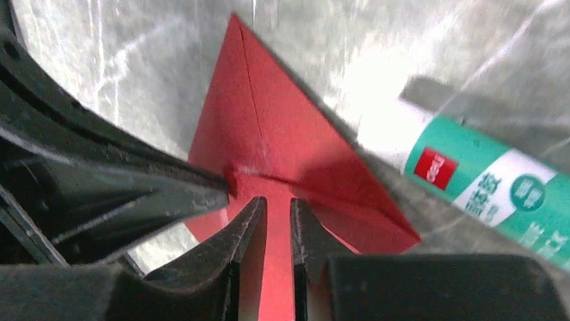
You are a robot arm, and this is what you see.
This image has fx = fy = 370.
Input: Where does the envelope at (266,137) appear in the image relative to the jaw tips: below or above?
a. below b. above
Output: b.
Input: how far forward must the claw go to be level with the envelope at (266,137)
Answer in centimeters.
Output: 2.8 centimeters
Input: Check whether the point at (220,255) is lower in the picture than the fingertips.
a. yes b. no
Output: a.
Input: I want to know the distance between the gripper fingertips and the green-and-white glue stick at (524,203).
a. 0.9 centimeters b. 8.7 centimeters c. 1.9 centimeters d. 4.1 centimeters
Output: b.
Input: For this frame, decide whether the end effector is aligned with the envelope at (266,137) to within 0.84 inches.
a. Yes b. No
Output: a.
